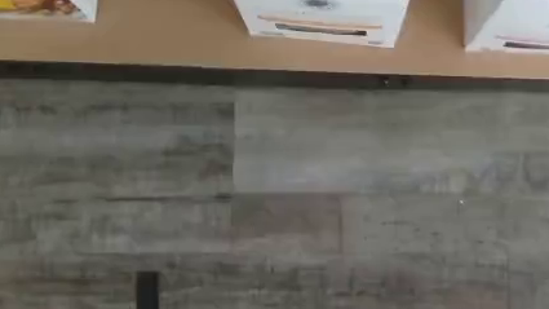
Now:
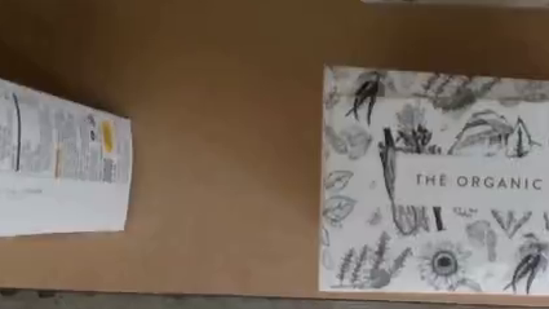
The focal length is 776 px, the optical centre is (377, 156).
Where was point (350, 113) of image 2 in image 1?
out of view
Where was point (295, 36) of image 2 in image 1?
out of view
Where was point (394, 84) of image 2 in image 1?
out of view
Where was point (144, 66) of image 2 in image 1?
out of view
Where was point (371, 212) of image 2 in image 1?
out of view
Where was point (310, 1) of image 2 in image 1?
out of view
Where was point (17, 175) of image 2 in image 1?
out of view
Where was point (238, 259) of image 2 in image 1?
[170, 42]
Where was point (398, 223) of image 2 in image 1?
out of view
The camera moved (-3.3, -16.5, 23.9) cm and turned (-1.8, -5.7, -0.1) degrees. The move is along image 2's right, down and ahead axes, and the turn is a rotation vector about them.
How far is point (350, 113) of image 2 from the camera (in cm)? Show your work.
In image 1: out of view, so can't triangulate
Depth ≈ 21.7 cm
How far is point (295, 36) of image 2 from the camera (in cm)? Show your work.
In image 1: out of view, so can't triangulate
Depth ≈ 40.7 cm
